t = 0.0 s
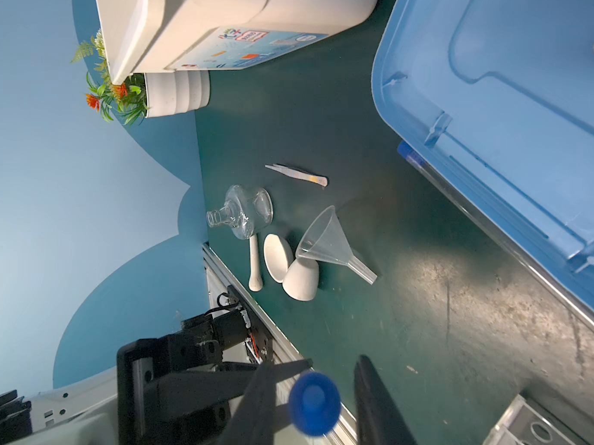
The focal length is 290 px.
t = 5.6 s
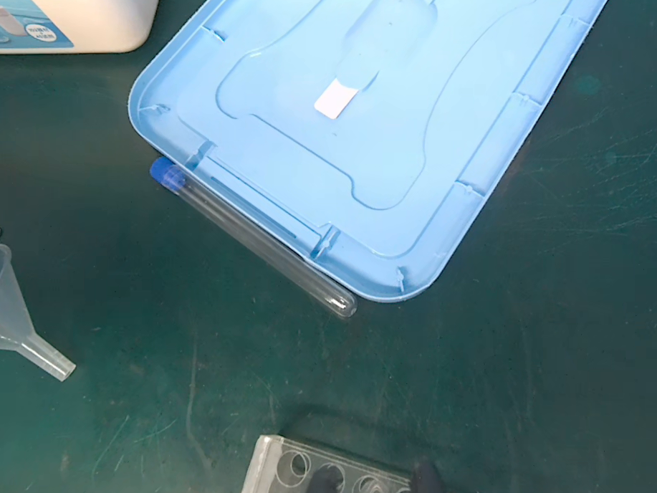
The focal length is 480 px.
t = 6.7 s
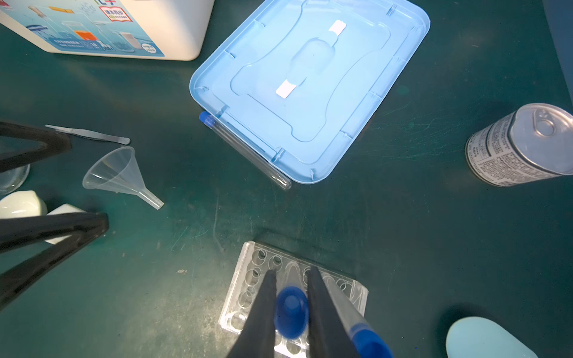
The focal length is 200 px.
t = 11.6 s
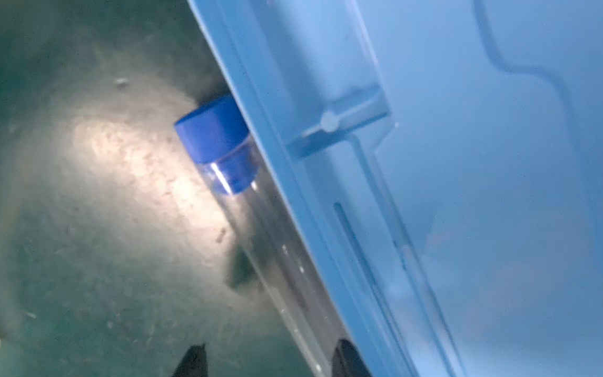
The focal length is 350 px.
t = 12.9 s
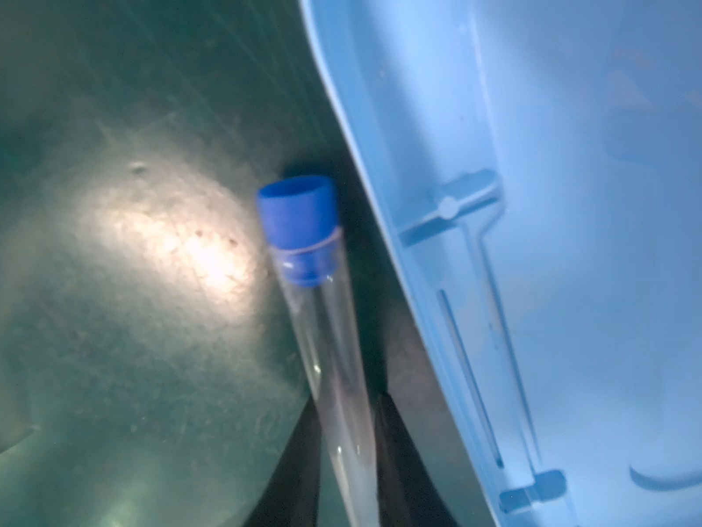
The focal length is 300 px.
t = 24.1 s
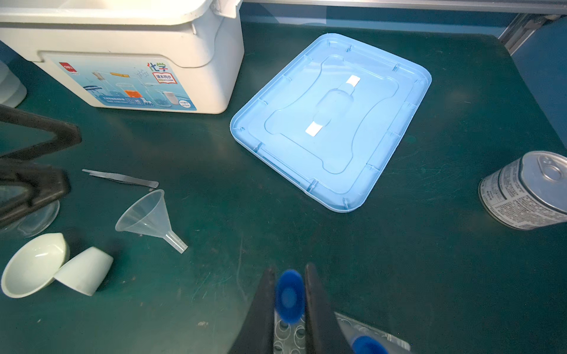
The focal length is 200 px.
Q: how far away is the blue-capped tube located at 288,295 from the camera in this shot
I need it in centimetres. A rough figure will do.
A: 8 cm or so.
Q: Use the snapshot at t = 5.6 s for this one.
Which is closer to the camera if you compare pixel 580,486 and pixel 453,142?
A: Pixel 580,486 is nearer.
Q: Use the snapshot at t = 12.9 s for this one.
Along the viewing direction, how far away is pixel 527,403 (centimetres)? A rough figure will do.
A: 9 cm from the camera.
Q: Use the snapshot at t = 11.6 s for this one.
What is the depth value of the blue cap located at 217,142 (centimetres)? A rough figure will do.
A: Maybe 8 cm.
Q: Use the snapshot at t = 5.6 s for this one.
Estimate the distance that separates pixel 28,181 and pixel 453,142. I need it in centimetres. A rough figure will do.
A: 29 cm
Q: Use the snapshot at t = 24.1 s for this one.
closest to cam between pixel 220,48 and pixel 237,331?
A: It's pixel 237,331.
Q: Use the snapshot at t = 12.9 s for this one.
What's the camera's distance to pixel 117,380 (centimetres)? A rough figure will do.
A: It's about 9 cm away.
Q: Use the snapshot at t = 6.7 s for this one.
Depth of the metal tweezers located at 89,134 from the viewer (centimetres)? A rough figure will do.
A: 29 cm.
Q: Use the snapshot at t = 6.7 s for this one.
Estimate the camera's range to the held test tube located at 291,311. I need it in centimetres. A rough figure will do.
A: Estimated at 8 cm.
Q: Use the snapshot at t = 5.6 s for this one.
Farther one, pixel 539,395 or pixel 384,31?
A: Pixel 384,31 is farther.
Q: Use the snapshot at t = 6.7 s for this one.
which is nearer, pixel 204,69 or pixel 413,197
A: Pixel 413,197 is the nearer one.
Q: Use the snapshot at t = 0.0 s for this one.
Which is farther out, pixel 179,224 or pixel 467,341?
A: Pixel 179,224 is deeper.
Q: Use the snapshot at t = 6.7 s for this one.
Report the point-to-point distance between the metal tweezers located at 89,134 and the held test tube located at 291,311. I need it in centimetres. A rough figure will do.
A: ~37 cm
